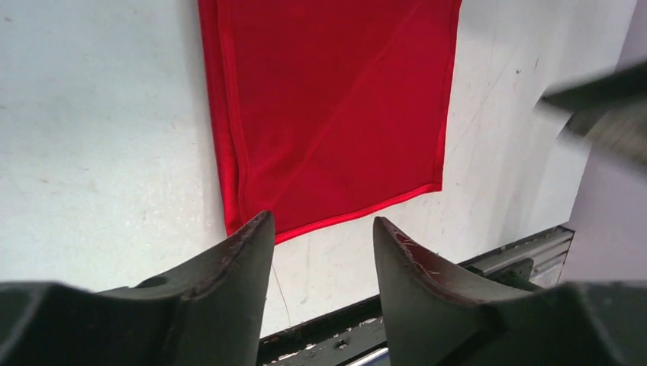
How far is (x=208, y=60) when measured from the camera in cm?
18.6

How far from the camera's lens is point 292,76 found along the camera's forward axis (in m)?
0.216

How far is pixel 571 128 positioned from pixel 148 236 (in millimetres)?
264

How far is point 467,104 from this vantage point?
13.88 inches

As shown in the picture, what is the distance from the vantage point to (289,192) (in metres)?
0.241

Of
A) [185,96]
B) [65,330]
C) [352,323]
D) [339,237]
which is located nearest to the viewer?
[65,330]

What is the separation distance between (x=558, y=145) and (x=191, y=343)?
63.2cm

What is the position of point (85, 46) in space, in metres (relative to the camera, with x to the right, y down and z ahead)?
(-0.115, -0.066, 0.155)

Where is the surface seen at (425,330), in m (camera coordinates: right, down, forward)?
(0.023, 0.033, 0.073)

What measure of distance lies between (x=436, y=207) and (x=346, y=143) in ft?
0.543

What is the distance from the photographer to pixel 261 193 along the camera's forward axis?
226 millimetres

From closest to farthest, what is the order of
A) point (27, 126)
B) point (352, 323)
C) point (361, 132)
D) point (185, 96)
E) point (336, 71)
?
point (27, 126) → point (185, 96) → point (336, 71) → point (361, 132) → point (352, 323)

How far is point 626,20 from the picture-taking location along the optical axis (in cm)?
56.2

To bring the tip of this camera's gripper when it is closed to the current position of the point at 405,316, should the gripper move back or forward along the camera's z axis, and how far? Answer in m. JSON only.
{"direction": "back", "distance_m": 0.058}

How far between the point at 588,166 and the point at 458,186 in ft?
1.612

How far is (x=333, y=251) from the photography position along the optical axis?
11.53 inches

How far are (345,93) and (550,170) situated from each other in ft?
1.530

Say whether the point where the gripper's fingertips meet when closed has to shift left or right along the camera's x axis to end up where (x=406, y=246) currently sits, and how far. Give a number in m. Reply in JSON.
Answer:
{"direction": "right", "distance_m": 0.027}

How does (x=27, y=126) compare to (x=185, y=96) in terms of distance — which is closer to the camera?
(x=27, y=126)

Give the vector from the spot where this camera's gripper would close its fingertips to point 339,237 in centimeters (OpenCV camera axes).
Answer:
(1.4, 2.9, 14.2)

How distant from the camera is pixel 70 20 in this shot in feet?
0.493

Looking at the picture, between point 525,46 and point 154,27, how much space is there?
1.329ft

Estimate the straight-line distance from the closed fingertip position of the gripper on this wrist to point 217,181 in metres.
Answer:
0.095

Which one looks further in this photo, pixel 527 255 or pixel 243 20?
pixel 527 255

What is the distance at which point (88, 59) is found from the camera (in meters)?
0.158

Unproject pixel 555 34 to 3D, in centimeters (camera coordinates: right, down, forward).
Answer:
(30.2, -19.7, 42.6)

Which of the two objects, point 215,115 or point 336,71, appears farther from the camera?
point 336,71
